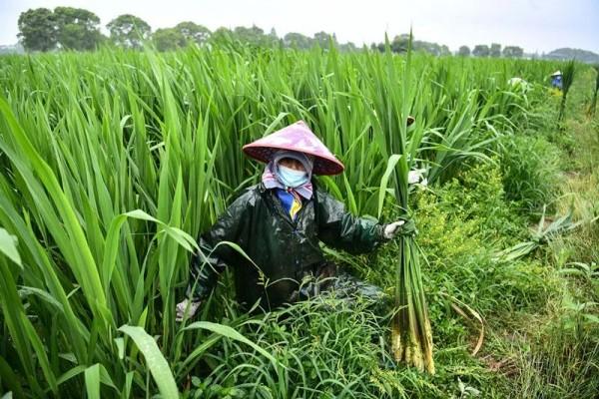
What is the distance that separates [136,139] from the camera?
1.51m

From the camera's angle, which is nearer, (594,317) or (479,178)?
(594,317)

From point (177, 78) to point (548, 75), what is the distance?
323 inches

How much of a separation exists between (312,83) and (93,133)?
134 centimetres

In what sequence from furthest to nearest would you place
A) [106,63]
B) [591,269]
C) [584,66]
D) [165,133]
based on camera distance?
[584,66], [106,63], [591,269], [165,133]

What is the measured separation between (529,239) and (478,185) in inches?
17.7

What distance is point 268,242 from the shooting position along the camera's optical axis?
5.15 feet

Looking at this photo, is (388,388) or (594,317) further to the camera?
(594,317)

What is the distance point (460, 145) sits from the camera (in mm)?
2715

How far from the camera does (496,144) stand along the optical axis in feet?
10.8

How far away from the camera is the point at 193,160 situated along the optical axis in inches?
54.9

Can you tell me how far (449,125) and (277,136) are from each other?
1.58 meters

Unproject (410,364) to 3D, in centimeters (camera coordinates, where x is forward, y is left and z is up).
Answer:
(154, -40, -59)

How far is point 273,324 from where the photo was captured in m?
1.42

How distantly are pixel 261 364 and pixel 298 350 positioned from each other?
0.12 meters

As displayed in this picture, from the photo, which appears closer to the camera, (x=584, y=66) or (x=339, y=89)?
(x=339, y=89)

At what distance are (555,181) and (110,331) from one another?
3585 millimetres

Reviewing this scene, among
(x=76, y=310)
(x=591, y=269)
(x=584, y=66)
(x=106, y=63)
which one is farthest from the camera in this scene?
(x=584, y=66)

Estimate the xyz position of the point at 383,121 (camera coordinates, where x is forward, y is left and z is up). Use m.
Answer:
(1.57, -0.31, 0.29)

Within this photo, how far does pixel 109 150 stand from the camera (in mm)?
1420

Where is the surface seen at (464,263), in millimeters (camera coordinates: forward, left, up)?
(2061, -790, -308)

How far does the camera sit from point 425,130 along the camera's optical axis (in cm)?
238

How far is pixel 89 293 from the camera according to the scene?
36.6 inches
